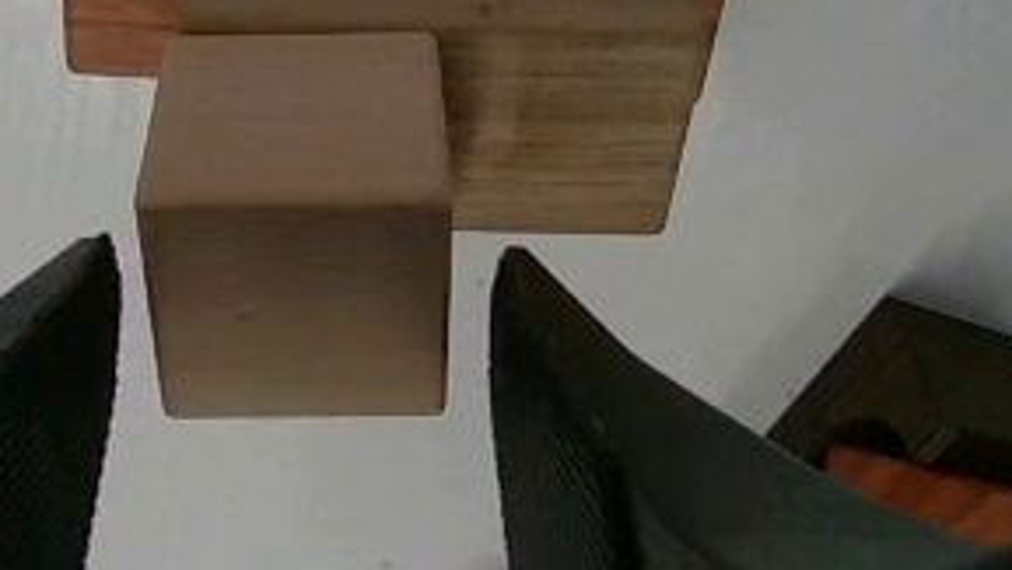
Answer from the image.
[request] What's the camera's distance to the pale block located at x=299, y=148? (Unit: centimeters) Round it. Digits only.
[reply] 13
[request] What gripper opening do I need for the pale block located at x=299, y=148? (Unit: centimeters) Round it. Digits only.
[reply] 3
